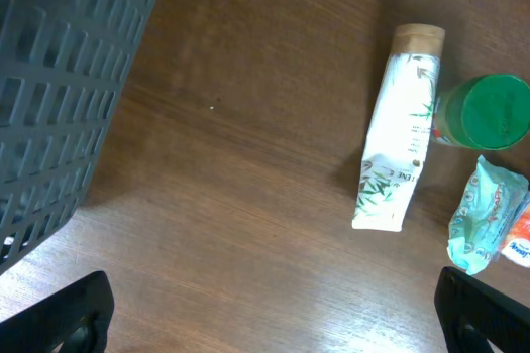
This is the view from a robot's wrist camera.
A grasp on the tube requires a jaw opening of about 5.7 centimetres.
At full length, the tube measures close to 20.4 centimetres.
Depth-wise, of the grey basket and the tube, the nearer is the grey basket.
